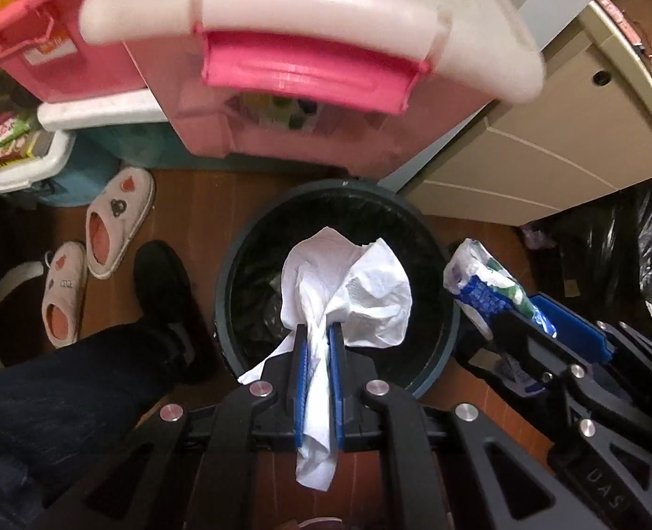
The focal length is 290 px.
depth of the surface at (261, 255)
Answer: It's about 35.9 cm away.
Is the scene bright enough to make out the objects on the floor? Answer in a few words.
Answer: Yes, it's adequately lit
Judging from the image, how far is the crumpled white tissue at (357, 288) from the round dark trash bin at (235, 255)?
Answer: I'd say 19.3 cm.
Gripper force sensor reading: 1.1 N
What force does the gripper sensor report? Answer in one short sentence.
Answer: The gripper force sensor reports 1.1 N.
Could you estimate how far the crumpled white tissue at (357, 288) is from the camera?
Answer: Around 11.0 cm.
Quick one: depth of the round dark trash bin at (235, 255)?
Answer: Roughly 27.5 cm.
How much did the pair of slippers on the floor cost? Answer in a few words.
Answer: Can't tell from the photo
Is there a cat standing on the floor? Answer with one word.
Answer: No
